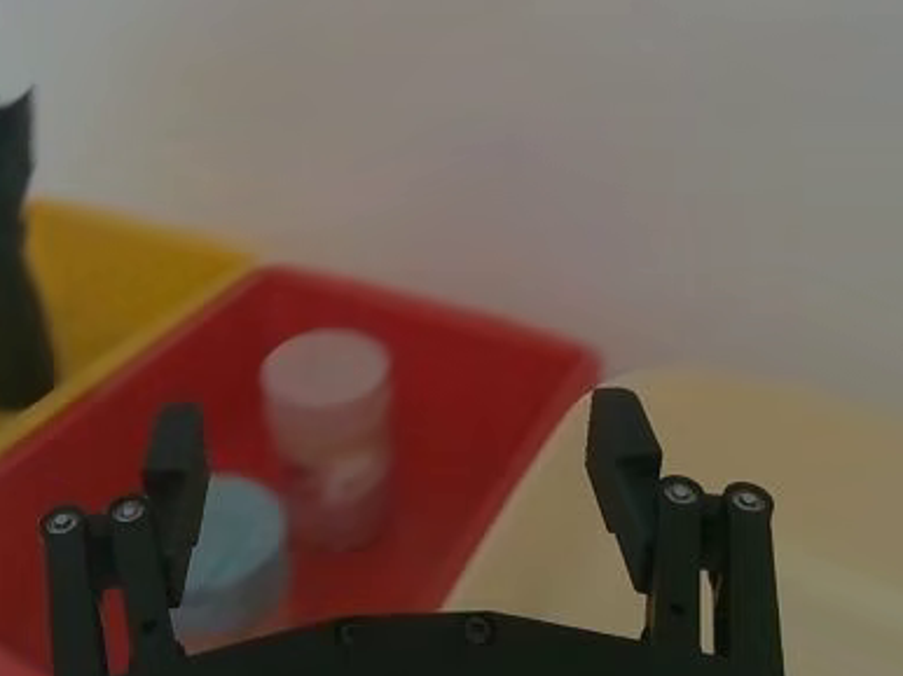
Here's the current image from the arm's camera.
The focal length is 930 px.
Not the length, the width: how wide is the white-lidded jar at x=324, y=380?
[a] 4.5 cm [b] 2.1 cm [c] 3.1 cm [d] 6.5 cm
[a] 4.5 cm
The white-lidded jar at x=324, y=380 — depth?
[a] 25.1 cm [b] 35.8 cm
[b] 35.8 cm
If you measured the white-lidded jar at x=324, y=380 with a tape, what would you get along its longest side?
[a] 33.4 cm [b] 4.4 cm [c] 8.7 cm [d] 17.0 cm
[c] 8.7 cm
